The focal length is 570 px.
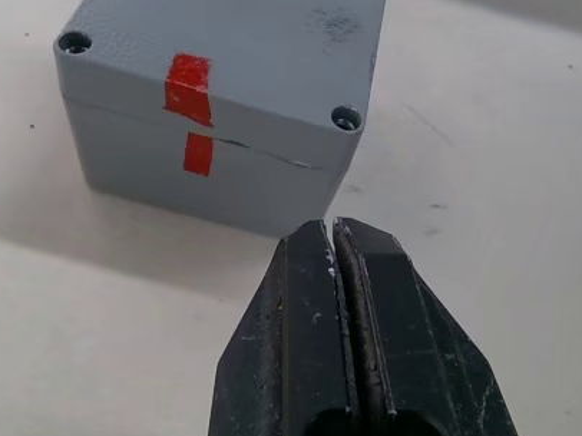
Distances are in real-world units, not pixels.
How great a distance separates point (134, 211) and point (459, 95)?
5.28 inches

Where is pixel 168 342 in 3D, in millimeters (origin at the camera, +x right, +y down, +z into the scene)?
(-32, 33, 150)

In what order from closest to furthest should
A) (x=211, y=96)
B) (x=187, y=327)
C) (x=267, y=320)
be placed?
(x=267, y=320)
(x=211, y=96)
(x=187, y=327)

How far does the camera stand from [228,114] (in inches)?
5.21

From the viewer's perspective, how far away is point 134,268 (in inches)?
6.29

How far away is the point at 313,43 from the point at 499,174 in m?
0.097

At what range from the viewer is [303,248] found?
8.2 centimetres

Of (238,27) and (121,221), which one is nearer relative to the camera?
(238,27)

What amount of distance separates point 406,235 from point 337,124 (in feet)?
0.197

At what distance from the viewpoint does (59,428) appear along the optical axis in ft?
0.441

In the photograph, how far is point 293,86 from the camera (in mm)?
134

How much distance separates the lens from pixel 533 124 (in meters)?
0.223

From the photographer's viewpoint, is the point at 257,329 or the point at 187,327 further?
the point at 187,327

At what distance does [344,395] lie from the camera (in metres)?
0.062

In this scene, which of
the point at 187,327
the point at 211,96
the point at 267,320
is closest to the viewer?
the point at 267,320

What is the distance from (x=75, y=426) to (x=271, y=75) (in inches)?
3.80

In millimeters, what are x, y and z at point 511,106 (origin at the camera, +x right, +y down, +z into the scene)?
(88, -45, 225)

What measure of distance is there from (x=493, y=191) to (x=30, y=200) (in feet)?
0.500

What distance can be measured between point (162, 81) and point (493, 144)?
5.32 inches

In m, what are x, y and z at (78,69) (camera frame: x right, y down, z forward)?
(-0.050, -0.035, 0.129)

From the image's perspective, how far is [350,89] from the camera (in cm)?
13.7

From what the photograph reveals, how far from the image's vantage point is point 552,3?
272 mm

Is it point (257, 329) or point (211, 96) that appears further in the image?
point (211, 96)
